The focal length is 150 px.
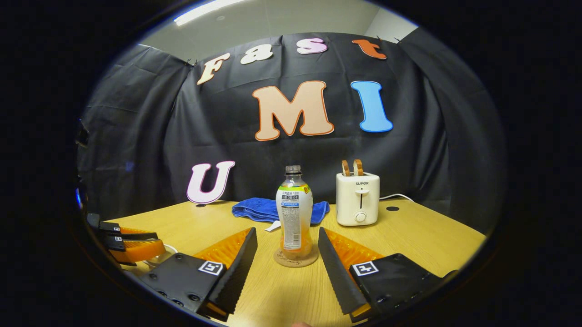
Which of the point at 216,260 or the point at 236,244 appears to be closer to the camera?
the point at 216,260

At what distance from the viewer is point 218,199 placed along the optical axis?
2.678ft

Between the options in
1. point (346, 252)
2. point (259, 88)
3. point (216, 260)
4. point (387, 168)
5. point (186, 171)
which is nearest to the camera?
point (216, 260)

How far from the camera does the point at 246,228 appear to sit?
43.2 centimetres

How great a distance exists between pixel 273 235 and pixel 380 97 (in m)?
0.837

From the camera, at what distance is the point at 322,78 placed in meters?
0.619

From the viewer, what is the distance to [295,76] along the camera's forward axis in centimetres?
64.5

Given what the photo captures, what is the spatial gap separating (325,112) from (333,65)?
356mm

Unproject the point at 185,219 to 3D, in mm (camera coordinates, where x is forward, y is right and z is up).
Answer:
(434, -421, -236)

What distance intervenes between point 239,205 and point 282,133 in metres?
0.423

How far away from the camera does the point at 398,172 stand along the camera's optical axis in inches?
23.16

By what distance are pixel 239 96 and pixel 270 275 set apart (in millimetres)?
916

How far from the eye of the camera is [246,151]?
773 millimetres

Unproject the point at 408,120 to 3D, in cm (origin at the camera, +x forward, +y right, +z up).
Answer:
(54.0, 60.9, 27.4)

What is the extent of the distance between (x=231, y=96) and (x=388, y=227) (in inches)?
41.46

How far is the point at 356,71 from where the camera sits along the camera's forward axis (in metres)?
0.580

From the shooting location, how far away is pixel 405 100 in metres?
0.528

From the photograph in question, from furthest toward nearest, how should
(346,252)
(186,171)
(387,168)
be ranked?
(186,171), (387,168), (346,252)

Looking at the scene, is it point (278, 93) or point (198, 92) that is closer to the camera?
point (278, 93)

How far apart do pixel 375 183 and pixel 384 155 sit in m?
0.313

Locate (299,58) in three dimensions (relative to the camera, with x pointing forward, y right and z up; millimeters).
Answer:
(633, 47, 723)

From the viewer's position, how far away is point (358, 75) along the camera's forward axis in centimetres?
58.1

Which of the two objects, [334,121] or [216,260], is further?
[334,121]
